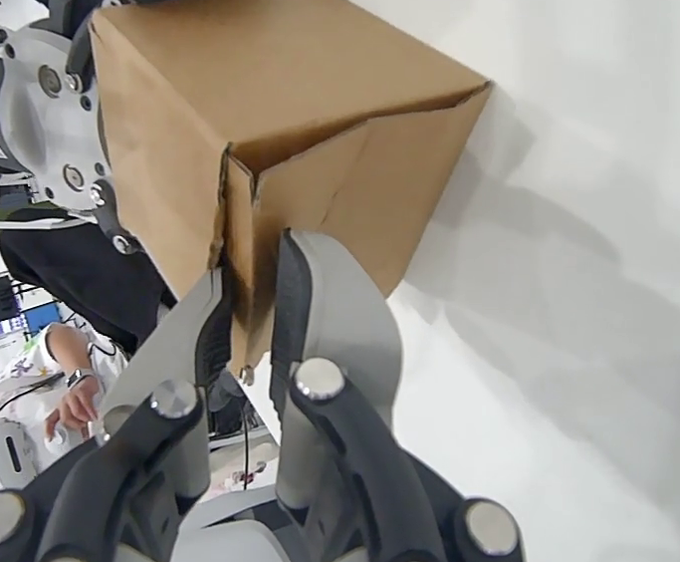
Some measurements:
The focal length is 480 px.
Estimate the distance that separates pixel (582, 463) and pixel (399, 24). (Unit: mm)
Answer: 147 millimeters.
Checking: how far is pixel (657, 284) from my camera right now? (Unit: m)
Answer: 0.120 meters.
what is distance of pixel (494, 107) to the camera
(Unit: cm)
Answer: 13.5 centimeters.
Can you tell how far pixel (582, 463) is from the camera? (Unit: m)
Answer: 0.155 meters.
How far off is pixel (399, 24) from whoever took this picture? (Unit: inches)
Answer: 5.8 inches.
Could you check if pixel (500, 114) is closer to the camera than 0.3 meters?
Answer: Yes.
